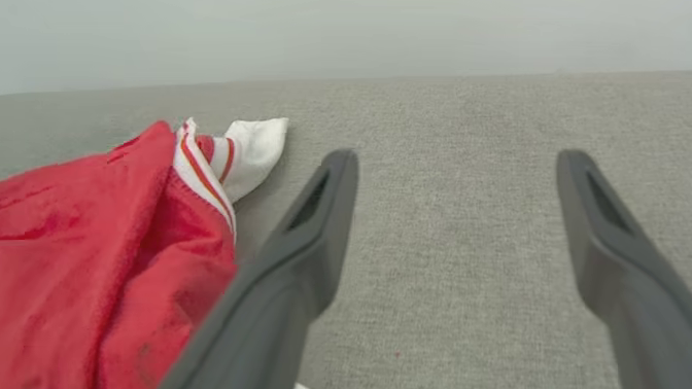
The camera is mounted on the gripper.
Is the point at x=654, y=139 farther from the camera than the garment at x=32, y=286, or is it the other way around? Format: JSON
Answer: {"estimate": "point at x=654, y=139"}
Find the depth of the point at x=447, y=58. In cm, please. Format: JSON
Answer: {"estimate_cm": 60.3}
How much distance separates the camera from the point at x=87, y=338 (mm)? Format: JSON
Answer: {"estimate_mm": 226}
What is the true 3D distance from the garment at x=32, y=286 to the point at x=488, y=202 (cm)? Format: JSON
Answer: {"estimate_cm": 22.8}
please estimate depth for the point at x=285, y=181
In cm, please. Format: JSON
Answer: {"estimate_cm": 35.1}
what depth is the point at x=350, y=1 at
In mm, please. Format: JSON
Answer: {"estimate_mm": 590}
